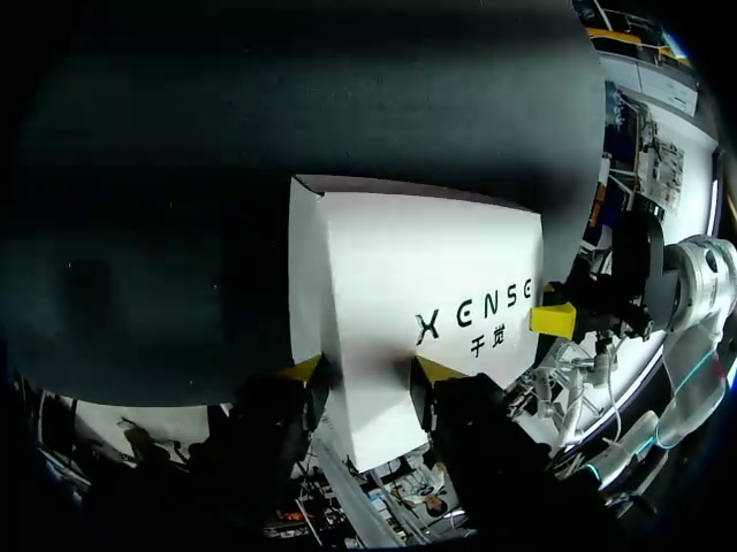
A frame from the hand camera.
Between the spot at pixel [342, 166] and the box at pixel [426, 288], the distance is 8.4 centimeters.
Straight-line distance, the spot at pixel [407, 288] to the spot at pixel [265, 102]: 11.5 centimeters.
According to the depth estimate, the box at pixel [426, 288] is 10.3 centimeters from the camera.
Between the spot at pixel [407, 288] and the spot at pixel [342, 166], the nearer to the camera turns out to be the spot at pixel [407, 288].
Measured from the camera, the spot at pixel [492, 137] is 16.9 centimeters away.
